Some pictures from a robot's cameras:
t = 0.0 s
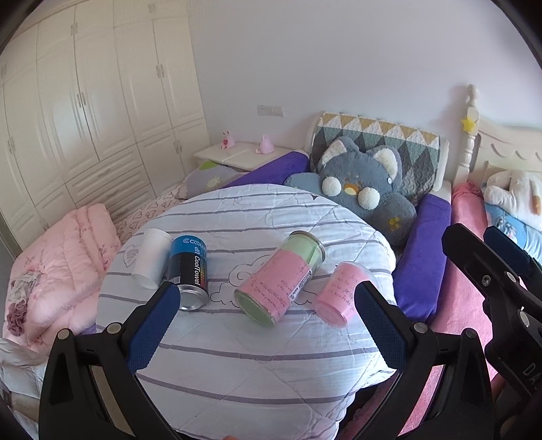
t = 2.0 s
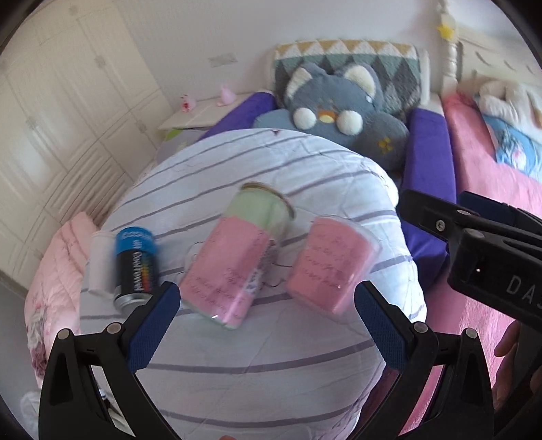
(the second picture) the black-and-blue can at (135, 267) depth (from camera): 0.206 m.
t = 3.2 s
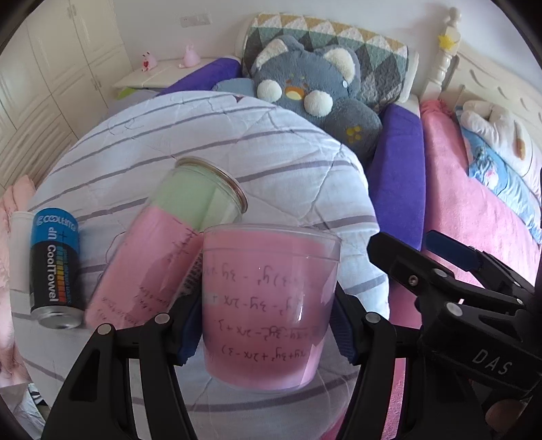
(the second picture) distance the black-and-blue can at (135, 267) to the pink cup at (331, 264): 0.211 m.
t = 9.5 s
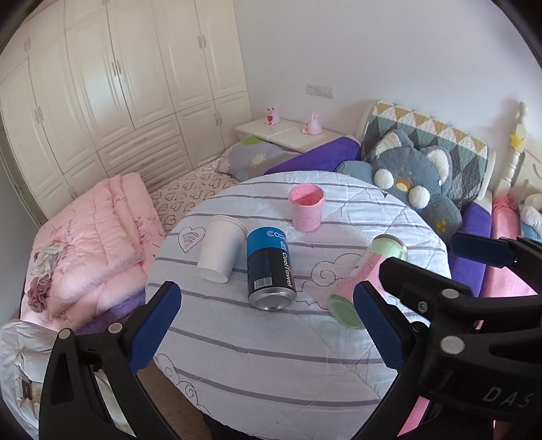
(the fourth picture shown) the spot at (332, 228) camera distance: 0.388 m.
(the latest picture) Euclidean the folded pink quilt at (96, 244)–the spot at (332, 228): 0.915 m.
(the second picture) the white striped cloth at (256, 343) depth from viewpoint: 0.173 m.
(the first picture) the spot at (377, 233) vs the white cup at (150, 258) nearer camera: The white cup at (150, 258).
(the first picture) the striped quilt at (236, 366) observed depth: 0.210 m.
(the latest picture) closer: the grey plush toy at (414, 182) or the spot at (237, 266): The spot at (237, 266).
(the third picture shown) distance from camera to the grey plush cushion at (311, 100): 0.594 m.
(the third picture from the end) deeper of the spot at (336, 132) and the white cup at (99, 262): The spot at (336, 132).
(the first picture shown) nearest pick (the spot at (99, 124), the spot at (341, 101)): The spot at (341, 101).
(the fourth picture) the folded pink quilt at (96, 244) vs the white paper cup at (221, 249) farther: The folded pink quilt.
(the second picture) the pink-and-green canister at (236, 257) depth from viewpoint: 0.171 m.
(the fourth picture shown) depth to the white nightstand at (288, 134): 1.437 m.
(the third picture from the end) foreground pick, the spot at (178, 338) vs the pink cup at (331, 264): The pink cup at (331, 264).
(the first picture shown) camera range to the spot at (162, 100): 1.602 m.
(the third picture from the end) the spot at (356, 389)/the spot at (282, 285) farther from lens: The spot at (282, 285).
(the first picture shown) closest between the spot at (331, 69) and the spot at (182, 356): The spot at (182, 356).
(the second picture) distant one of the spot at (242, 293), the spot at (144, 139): The spot at (144, 139).
